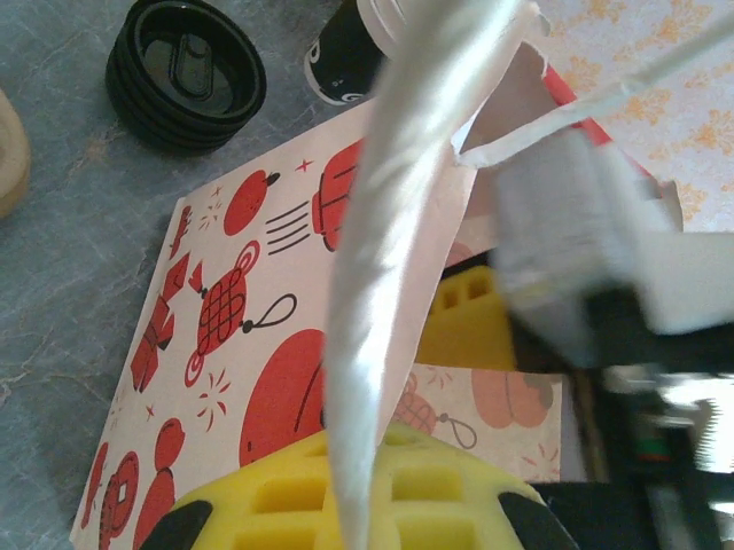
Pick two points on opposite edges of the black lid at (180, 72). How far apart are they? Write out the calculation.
Physical span ≈ 9.9 cm
Opposite edges: (128, 125), (232, 21)
Span in pixels = sqrt((232 - 128)^2 + (125 - 21)^2) = 147 px
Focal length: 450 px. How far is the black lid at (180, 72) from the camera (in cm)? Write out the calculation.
Depth = focal length * physical span / span in pixels = 450 * 9.9 / 147 = 30.3 cm
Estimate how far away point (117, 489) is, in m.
0.203
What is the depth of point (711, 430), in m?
0.119
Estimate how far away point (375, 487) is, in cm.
6.4
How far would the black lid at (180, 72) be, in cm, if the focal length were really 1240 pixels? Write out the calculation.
Depth = focal length * physical span / span in pixels = 1240 * 9.9 / 147 = 83.5 cm
